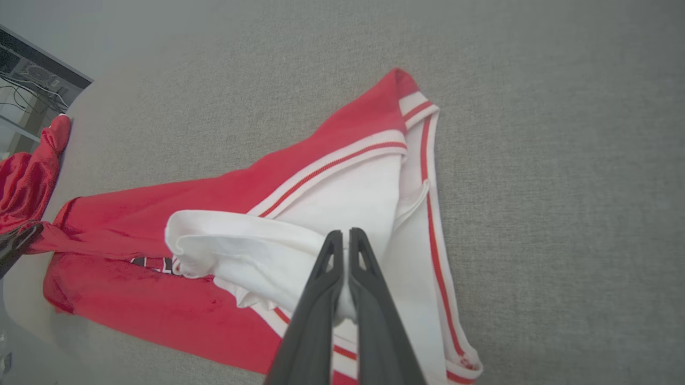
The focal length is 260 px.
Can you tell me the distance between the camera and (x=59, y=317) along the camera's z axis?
268 mm

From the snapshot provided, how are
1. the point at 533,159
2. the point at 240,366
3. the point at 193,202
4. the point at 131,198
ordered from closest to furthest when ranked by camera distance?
the point at 533,159
the point at 240,366
the point at 193,202
the point at 131,198

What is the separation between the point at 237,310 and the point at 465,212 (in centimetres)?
15.4

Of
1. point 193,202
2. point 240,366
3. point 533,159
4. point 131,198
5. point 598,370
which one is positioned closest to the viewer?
point 598,370

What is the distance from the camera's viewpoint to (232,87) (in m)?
0.250

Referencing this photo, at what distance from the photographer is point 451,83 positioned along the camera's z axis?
0.164 m

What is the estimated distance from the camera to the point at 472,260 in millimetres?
130

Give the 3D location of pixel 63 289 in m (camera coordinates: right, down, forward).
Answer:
(-0.292, 0.103, 0.264)

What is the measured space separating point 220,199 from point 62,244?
20.5 centimetres

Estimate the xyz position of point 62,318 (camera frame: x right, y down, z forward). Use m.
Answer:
(-0.296, 0.136, 0.265)

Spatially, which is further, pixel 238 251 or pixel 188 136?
pixel 188 136

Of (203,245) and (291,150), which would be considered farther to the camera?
(291,150)

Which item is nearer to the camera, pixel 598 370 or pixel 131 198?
pixel 598 370

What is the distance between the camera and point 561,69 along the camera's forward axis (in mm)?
145

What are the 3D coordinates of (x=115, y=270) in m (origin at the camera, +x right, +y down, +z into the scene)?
(-0.202, 0.071, 0.231)

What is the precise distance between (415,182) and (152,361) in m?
0.235

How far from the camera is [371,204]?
133 millimetres

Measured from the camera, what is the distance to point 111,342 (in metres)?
0.223

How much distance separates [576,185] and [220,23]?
14.97 inches

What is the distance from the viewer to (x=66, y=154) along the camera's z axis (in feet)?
1.295

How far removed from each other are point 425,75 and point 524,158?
80 mm

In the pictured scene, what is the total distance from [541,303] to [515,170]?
0.064m

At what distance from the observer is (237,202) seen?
0.179 m
